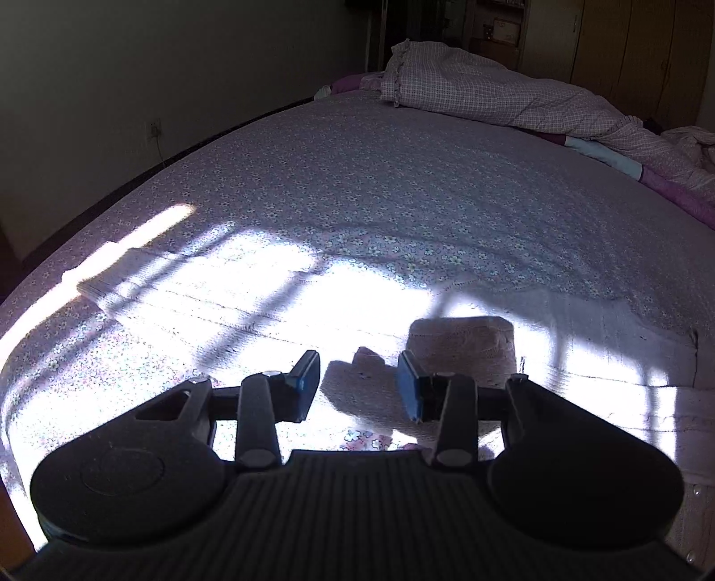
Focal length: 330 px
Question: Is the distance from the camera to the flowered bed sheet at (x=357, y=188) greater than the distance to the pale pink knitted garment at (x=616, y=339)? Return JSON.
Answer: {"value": true}

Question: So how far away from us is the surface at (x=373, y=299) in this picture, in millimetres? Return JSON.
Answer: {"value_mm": 287}

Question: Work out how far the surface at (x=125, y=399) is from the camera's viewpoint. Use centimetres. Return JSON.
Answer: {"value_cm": 19.2}

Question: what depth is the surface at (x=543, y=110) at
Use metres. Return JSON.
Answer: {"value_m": 0.762}

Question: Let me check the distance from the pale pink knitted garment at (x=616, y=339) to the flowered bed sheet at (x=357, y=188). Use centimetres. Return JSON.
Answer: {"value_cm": 36.5}

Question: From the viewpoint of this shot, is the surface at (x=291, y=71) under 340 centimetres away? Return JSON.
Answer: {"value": true}

